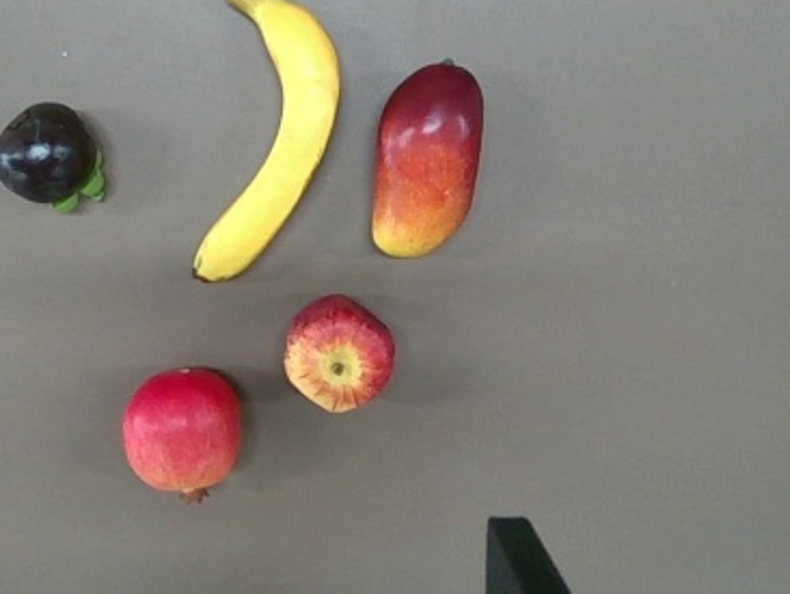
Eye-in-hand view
1. Is the apple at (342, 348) narrow enough to go between the gripper's fingers at their full opening of 10 cm? Reply YES or NO.
YES
2. The apple is the target. Which way does the dark fruit at (48, 160) have to move in the image to reach it, right or left?
right
3. If the robot picked up the banana, which horizontal direction would it need to carry it to reach the dark fruit at (48, 160)?
left
4. Within the camera frame, is the apple situated up or down from the banana?
down
5. Relative to the dark fruit at (48, 160), is the apple up or down in the image?
down
